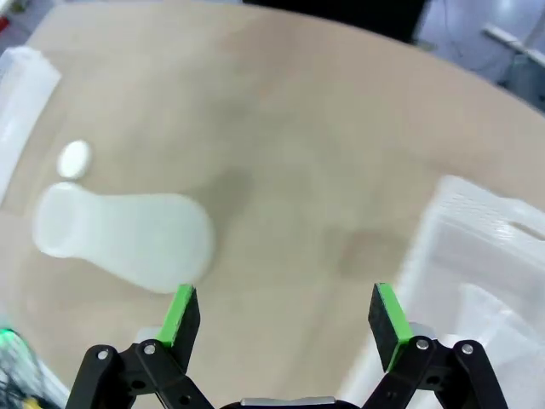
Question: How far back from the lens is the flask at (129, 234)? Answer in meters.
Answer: 0.204 metres

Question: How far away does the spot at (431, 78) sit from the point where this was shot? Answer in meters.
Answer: 0.308 metres

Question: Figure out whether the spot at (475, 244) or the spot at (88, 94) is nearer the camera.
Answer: the spot at (475, 244)

